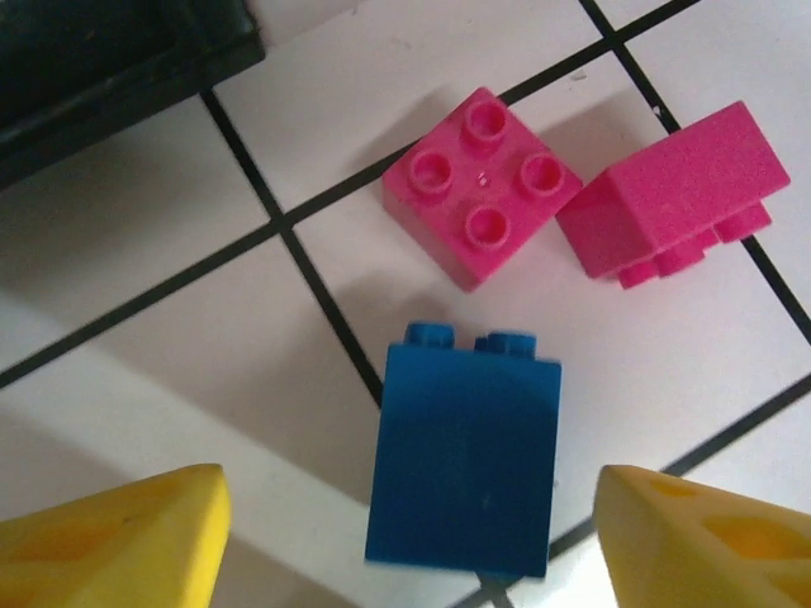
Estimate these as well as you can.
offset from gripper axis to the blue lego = right 0.9 cm / up 0.8 cm
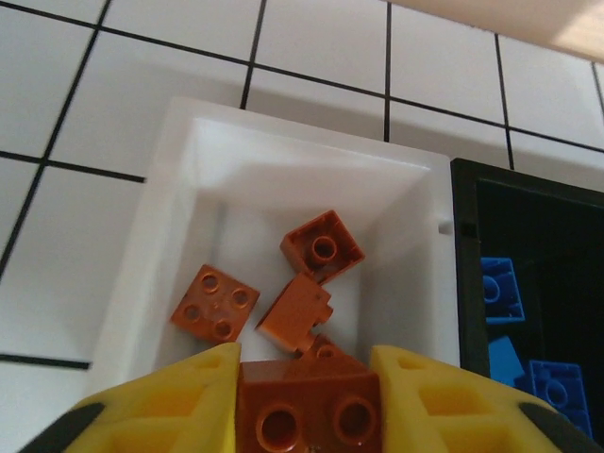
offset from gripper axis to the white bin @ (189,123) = left 4.4 cm / up 4.5 cm
